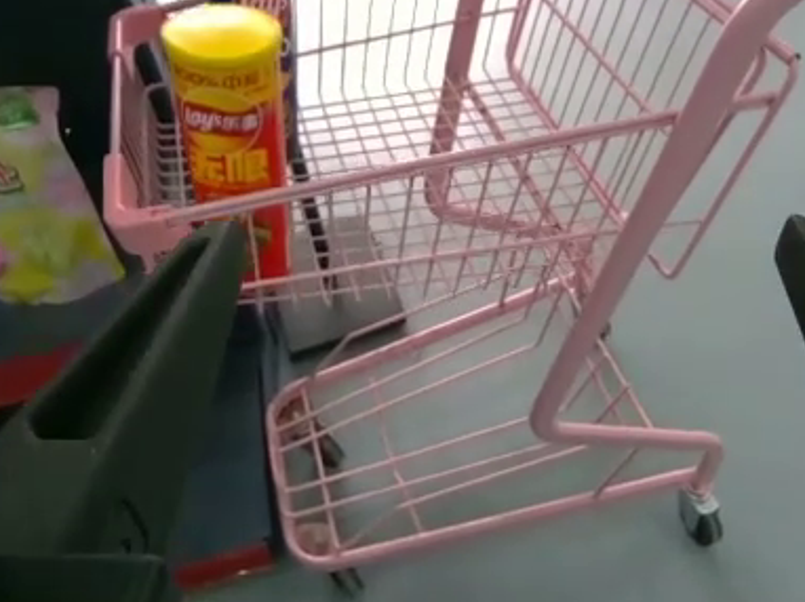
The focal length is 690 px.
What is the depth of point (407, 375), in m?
1.194
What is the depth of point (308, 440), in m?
0.999
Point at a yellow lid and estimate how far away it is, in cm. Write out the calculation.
Location: (220, 32)
Endpoints: (161, 34), (281, 34)
Span in pixels = 281 - 161 = 120 px
Actual span ≈ 6.8 cm
Depth = focal length · actual span / span in pixels = 690 · 6.8 / 120 = 39.1 cm
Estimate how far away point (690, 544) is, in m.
1.009
